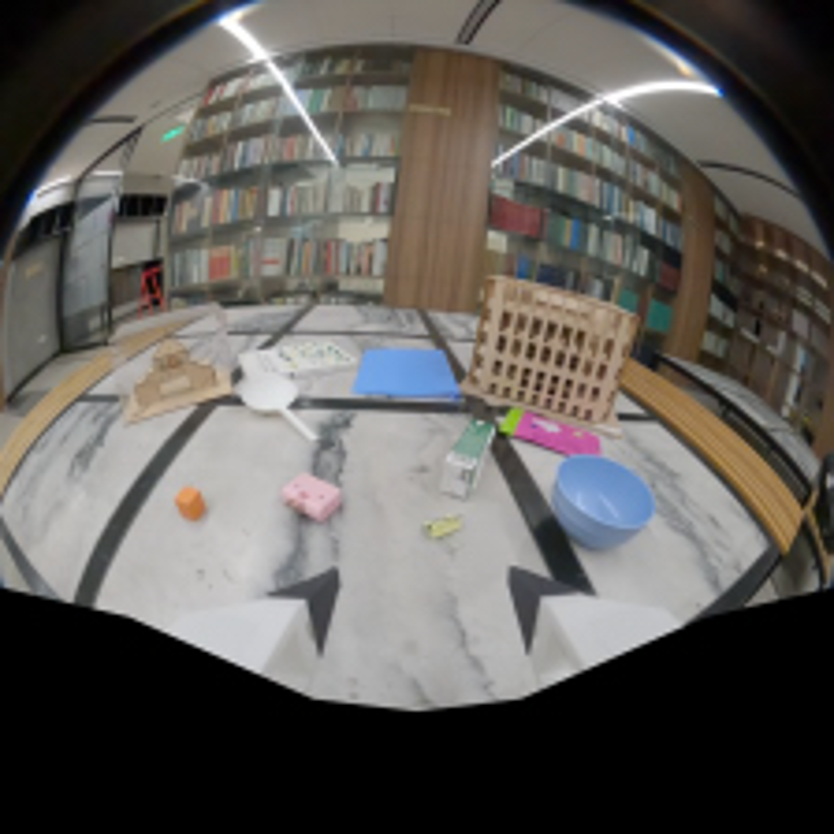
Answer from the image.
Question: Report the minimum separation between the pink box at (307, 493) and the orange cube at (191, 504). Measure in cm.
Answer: 10.8 cm.

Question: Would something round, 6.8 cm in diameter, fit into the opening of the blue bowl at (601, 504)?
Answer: Yep.

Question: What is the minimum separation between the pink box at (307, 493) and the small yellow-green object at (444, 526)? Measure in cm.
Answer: 10.6 cm.

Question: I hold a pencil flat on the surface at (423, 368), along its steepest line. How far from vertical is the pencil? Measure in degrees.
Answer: 87 deg.

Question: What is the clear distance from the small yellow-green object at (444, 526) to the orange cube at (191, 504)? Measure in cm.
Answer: 27.4 cm.

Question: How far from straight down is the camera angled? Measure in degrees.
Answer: 62 deg.

